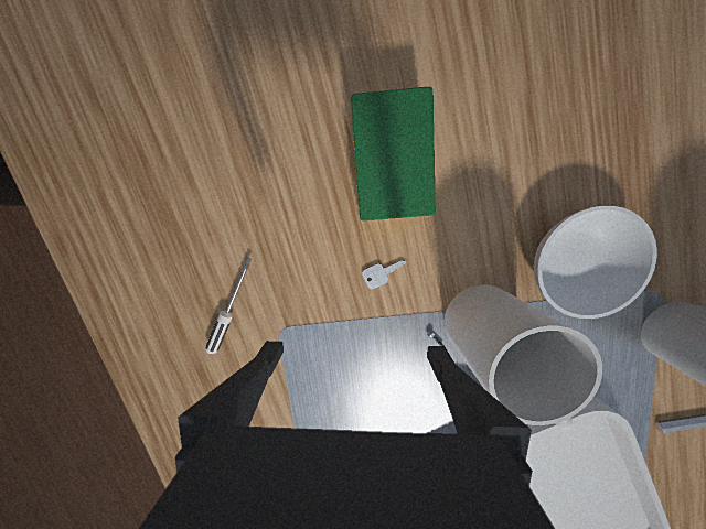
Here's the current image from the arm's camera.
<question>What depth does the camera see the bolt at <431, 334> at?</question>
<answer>about 24.7 cm</answer>
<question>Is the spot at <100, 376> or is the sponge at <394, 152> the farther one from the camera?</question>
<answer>the spot at <100, 376></answer>
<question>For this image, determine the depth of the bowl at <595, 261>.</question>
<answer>about 23.4 cm</answer>
